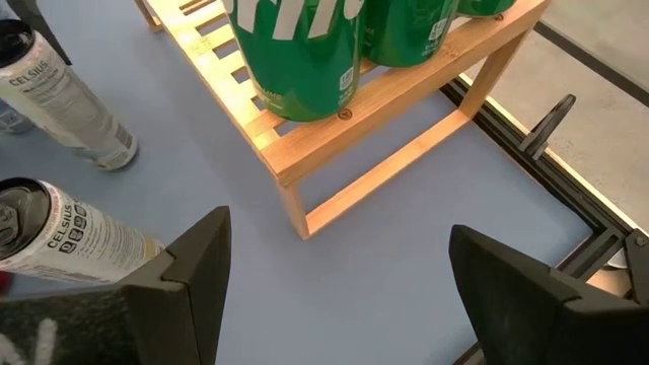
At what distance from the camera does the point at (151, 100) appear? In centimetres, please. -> 42
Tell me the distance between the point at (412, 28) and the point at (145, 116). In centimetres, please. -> 36
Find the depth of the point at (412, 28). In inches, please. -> 7
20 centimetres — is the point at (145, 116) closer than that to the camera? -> No.
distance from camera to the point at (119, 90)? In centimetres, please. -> 43
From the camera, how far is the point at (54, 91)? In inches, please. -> 11
